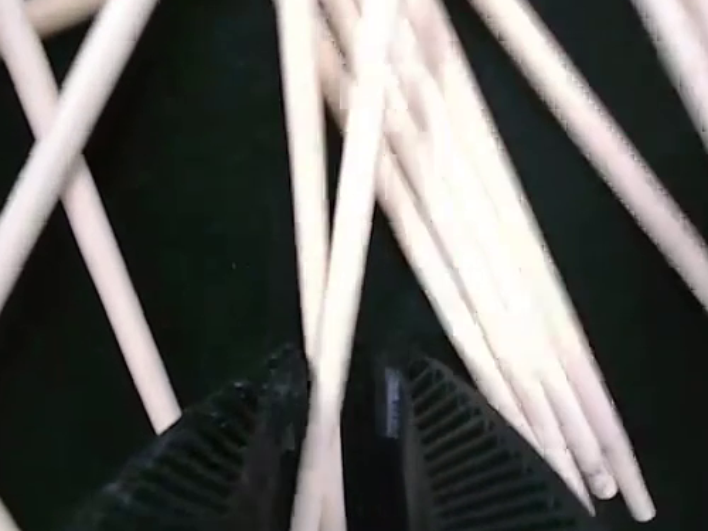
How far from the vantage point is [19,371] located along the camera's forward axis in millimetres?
125

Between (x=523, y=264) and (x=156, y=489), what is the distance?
75 millimetres

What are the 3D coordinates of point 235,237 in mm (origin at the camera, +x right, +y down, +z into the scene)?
(-22, -5, 120)

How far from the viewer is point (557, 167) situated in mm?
121

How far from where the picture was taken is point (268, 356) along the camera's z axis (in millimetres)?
125

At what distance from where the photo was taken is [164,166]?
11.7cm

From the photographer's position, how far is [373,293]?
0.125 m

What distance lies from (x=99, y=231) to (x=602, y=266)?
9.5 centimetres

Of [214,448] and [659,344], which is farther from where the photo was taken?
[659,344]

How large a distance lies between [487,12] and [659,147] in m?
0.041

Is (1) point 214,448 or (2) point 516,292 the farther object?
(2) point 516,292

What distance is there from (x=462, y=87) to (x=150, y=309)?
7.1 centimetres

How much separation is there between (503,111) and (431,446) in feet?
0.200

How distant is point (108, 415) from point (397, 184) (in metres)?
0.073

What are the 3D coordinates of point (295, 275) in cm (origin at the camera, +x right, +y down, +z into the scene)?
(-1.1, 0.2, 12.3)

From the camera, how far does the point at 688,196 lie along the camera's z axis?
4.86 inches

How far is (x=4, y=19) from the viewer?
106mm

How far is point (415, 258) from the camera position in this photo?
0.397ft

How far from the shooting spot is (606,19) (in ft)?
0.376

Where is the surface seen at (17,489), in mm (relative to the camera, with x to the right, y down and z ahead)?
(-69, 46, 131)
